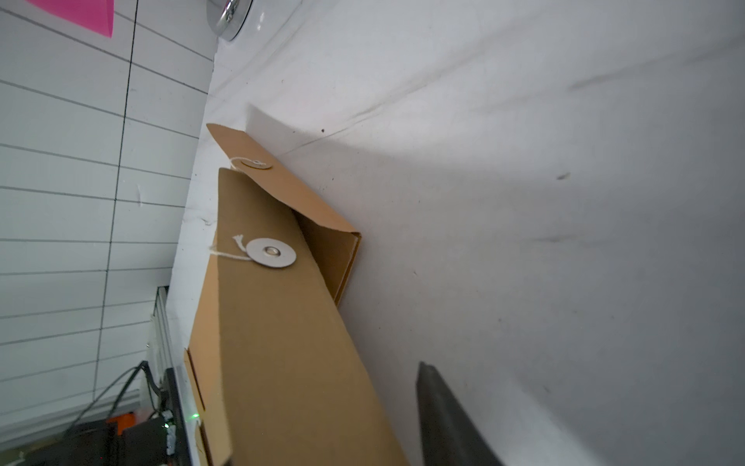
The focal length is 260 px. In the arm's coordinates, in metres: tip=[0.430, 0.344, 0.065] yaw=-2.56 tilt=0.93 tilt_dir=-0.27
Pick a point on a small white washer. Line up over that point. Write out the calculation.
Small white washer: pixel (272, 253)
Where the gripper would land: (421, 358)
Offset right in the image ≈ -0.060 m
Offset up in the image ≈ 0.048 m
Image right, in the arm's axes = (cos(yaw), sin(yaw)) = (cos(-2.56), sin(-2.56)) = (-0.836, -0.549)
Image up, in the arm's axes = (-sin(yaw), cos(yaw)) = (0.549, -0.836)
Move = offset right × image right + offset up × image up = -0.060 × (-0.836, -0.549) + 0.048 × (0.549, -0.836) = (0.077, -0.007) m
Target = tip + move = (0.430, 0.344) + (0.077, -0.007) = (0.507, 0.337) m
Distance to move = √(0.077² + (-0.007)²) = 0.077 m
Already lined up (within 0.02 m)? 0.077 ≥ 0.02, so no
